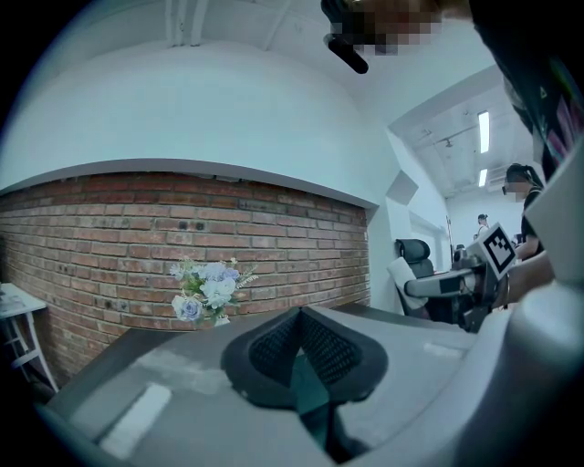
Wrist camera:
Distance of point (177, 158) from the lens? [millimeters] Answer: 369 mm
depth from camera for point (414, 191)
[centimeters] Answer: 89.8 cm
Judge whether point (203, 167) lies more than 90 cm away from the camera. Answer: No
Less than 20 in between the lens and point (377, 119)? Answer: No
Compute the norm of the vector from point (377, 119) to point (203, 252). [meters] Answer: 1.505 m
